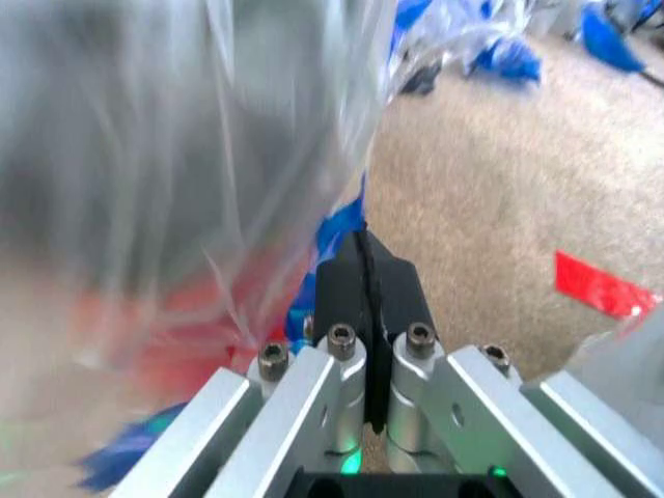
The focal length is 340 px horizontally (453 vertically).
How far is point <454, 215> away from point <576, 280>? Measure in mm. 163 millimeters
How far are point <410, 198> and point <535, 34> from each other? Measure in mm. 547 millimeters
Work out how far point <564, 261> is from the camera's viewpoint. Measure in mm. 432 millimeters
